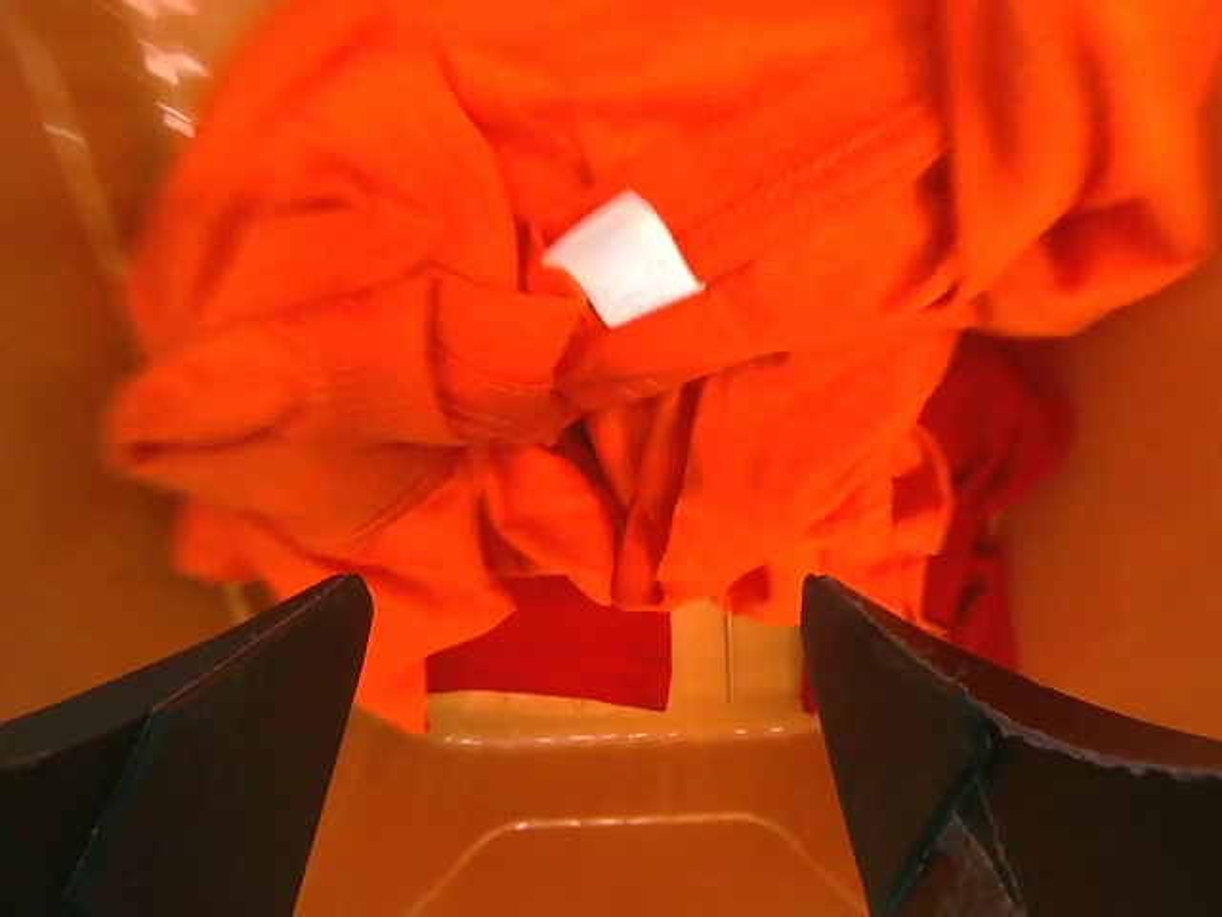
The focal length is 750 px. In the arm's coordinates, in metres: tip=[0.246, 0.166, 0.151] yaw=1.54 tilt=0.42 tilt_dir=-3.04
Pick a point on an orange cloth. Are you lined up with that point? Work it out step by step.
Orange cloth: at (375, 392)
Where the gripper would land: (608, 442)
Error right in the image ≈ -0.049 m
Error up in the image ≈ 0.031 m
Image right, in the arm's axes = (cos(yaw), sin(yaw)) = (cos(1.54), sin(1.54)) = (0.031, 1.000)
Image up, in the arm's axes = (-sin(yaw), cos(yaw)) = (-1.000, 0.031)
Move = error right * image right + error up * image up = -0.049 * (0.031, 1.000) + 0.031 * (-1.000, 0.031) = (-0.033, -0.048) m
Goal = tip + move = (0.246, 0.166) + (-0.033, -0.048) = (0.213, 0.118) m
Distance to move = sqrt((-0.033)^2 + (-0.048)^2) = 0.058 m
Lined up (within 0.02 m)? 0.058 >= 0.02, so no
